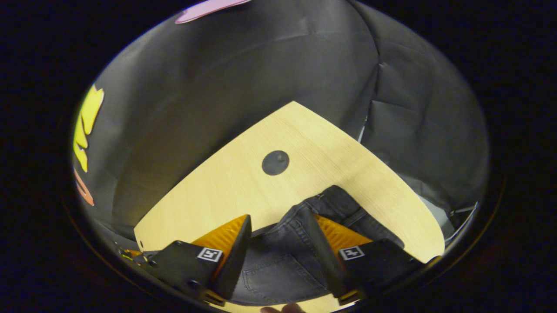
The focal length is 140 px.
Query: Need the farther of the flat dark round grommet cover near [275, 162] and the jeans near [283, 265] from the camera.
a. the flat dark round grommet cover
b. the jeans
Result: a
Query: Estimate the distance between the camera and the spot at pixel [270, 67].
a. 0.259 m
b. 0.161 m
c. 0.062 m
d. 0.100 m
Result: a
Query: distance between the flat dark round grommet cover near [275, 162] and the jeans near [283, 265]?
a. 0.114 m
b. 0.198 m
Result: b
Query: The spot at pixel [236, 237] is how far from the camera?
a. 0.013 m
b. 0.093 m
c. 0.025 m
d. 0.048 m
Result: b
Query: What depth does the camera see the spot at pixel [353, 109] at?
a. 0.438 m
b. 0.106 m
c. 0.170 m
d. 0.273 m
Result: a
